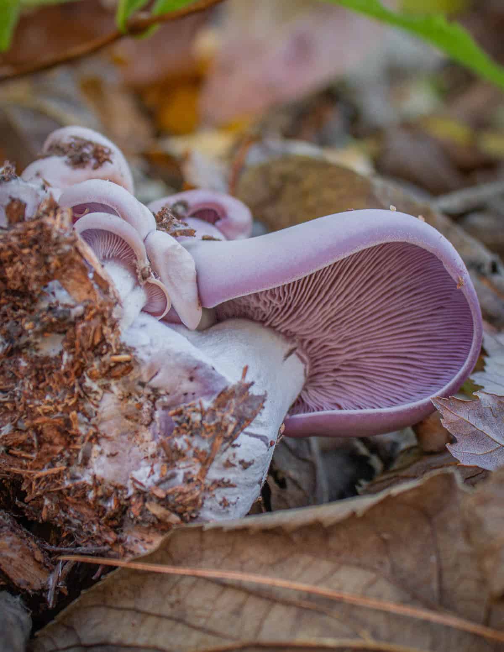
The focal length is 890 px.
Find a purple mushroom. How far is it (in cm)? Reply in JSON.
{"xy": [342, 319], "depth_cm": 24.2}
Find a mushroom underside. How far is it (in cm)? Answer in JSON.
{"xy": [368, 328], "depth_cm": 24.6}
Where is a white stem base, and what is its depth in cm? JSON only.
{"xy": [265, 426], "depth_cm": 22.0}
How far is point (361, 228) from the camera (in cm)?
20.8
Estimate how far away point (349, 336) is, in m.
0.247
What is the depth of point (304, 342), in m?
0.247
